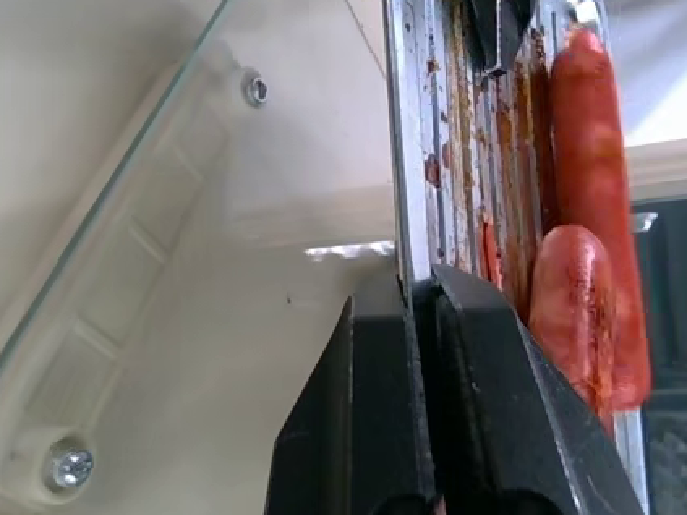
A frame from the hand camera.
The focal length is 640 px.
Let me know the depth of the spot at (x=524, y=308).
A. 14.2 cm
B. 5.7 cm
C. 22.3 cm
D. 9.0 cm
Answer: A. 14.2 cm
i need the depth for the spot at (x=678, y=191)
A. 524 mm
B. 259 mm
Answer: B. 259 mm
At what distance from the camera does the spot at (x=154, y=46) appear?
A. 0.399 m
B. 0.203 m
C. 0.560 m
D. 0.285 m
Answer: B. 0.203 m
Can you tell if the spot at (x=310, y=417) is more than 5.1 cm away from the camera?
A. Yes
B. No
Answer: A. Yes
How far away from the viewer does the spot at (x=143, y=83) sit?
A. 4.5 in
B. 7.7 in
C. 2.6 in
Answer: B. 7.7 in
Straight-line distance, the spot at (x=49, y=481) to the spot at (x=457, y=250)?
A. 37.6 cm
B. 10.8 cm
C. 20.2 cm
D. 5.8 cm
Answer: B. 10.8 cm
